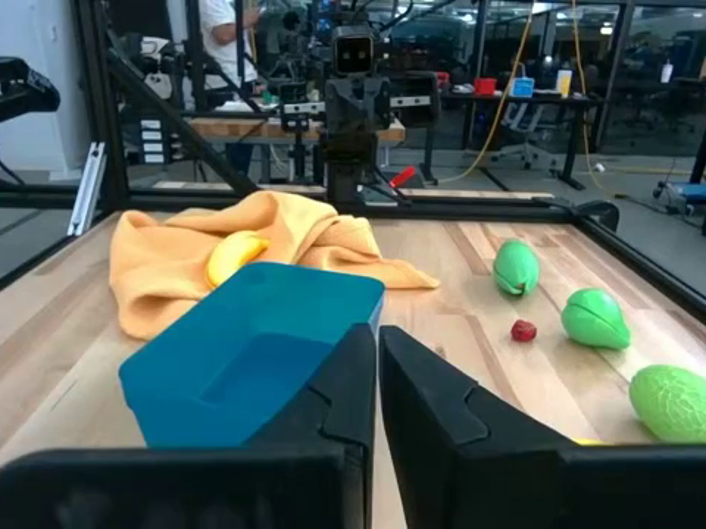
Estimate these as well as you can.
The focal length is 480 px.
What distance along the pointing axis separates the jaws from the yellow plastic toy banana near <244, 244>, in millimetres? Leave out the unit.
405
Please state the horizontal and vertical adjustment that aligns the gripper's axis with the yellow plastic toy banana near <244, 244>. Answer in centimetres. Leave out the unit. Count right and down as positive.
(-11.9, 11.3)
